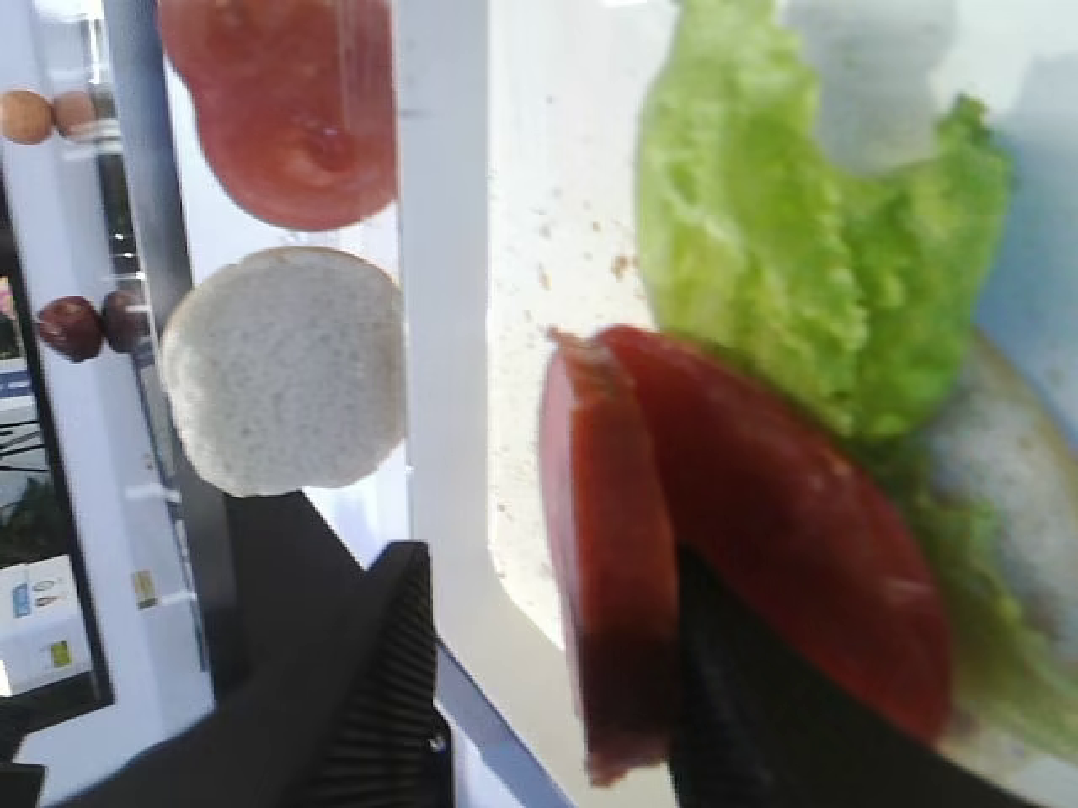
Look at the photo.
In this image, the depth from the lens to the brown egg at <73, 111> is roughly 47 inches.
